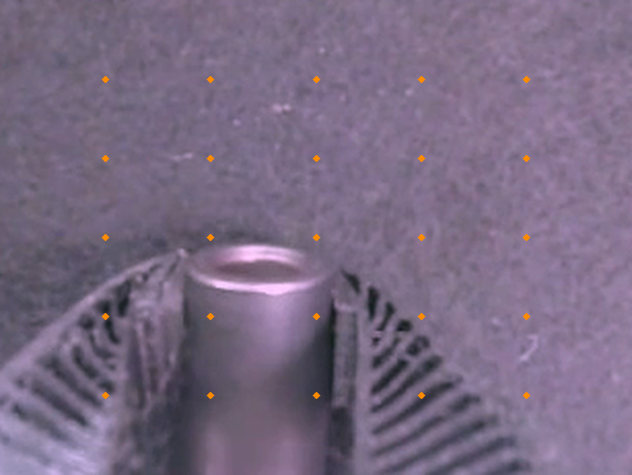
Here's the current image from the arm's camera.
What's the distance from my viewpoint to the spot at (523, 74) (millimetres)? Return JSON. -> {"result_mm": 132}
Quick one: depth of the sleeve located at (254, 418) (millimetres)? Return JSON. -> {"result_mm": 112}
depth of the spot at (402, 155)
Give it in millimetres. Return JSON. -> {"result_mm": 132}
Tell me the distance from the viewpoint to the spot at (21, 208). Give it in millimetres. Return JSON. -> {"result_mm": 135}
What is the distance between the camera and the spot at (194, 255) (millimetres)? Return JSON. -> {"result_mm": 117}
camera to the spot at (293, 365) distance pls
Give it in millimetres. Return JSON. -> {"result_mm": 114}
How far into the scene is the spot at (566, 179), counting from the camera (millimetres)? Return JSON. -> {"result_mm": 131}
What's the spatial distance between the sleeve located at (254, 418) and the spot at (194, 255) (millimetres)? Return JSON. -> {"result_mm": 21}
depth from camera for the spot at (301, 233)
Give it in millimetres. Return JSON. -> {"result_mm": 132}
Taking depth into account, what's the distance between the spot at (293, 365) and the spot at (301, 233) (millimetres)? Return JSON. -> {"result_mm": 24}
